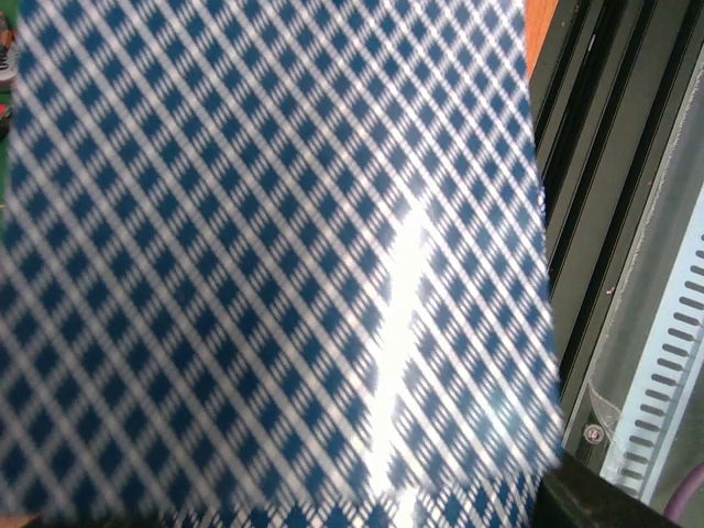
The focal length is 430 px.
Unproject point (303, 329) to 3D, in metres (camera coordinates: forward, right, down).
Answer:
(0.050, -0.005, 0.007)

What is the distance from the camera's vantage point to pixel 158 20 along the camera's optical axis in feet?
0.178

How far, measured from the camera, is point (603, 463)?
0.280 metres

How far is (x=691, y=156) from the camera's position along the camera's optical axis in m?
0.283

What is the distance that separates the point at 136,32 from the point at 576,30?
31.9cm

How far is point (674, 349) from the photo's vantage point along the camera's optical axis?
282mm

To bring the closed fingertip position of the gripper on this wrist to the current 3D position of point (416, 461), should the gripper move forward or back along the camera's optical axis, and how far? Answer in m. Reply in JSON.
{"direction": "back", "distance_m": 0.046}

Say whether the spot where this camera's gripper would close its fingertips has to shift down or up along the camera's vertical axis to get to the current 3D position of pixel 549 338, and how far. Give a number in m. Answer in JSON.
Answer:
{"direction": "up", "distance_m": 0.025}

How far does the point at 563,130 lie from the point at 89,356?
0.313m

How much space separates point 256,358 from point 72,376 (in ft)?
0.071

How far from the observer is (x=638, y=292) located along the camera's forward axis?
0.281 metres

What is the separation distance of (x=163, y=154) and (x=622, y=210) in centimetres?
30.7

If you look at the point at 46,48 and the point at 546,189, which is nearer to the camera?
the point at 46,48

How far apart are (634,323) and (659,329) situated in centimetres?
1.8

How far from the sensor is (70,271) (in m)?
0.051

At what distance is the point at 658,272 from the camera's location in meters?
0.282

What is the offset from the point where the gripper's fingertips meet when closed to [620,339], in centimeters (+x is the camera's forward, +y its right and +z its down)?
(18.6, 17.9, 1.4)

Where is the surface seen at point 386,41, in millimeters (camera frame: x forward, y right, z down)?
(56, 5, -29)

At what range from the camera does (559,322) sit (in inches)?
11.06

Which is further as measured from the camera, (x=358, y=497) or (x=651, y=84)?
(x=651, y=84)

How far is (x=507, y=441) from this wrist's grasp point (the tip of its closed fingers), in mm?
48

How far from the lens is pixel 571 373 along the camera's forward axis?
0.280m

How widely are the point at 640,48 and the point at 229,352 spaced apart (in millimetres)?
346

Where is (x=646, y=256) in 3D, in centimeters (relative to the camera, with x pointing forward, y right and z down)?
(28.1, 19.7, -0.6)
